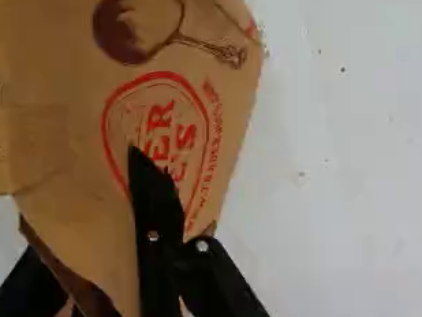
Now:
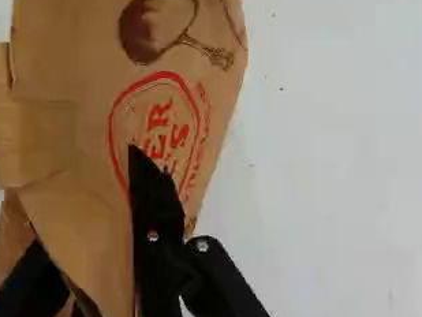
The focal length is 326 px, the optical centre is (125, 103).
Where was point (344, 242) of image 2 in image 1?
[419, 277]
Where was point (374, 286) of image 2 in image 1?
out of view
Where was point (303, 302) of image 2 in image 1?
out of view
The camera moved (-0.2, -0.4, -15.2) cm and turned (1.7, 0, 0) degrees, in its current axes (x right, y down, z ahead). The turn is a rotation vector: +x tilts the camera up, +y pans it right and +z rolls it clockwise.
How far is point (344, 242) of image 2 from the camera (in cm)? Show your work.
Same point in image 1: (419, 277)
Lens distortion: too large to triangulate
Depth by eye ≈ 54.0 cm
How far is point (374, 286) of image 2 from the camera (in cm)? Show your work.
Same point in image 1: out of view, so can't triangulate
Depth by eye ≈ 53.6 cm
